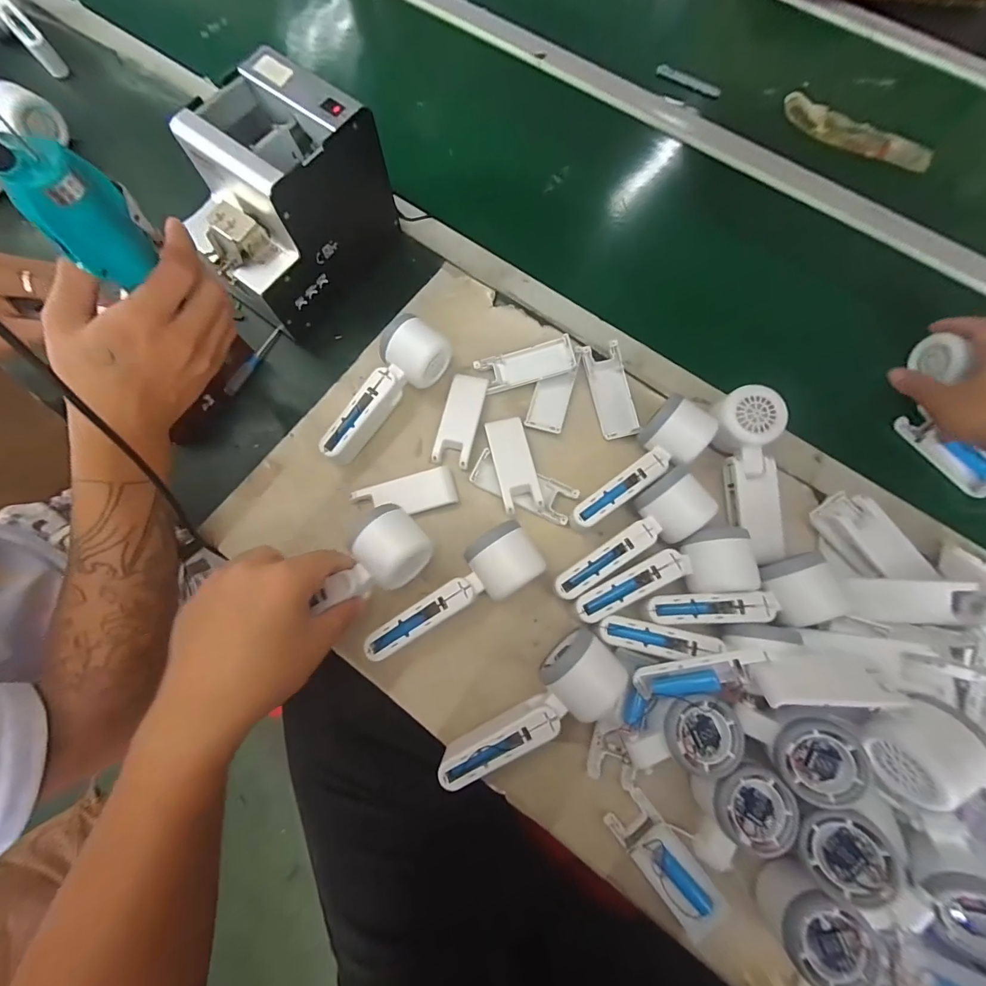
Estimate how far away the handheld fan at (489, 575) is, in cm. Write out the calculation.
Opposite edges: (365, 655), (533, 543)
True size ≈ 18.0 cm
Apparent size = sqrt((533 - 365)^2 + (655 - 543)^2) = 202 px
Focal length ≈ 410 px
Distance = focal length * true size / apparent size = 410 * 18.0 / 202 = 36.5 cm
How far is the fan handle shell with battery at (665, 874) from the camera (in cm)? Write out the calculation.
Opposite edges: (628, 791), (722, 916)
True size ≈ 12.4 cm
Apparent size = sqrt((722 - 628)^2 + (916 - 791)^2) = 156 px
Distance = focal length * true size / apparent size = 410 * 12.4 / 156 = 32.6 cm
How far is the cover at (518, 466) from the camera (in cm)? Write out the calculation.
Opposite edges: (491, 421), (513, 513)
True size ≈ 9.5 cm
Apparent size = sqrt((513 - 491)^2 + (513 - 421)^2) = 95 px
Distance = focal length * true size / apparent size = 410 * 9.5 / 95 = 41.0 cm
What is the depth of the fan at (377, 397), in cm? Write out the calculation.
Opposite edges: (423, 321), (339, 464)
True size ≈ 16.7 cm
Apparent size = sqrt((423 - 339)^2 + (464 - 321)^2) = 166 px
Distance = focal length * true size / apparent size = 410 * 16.7 / 166 = 41.2 cm
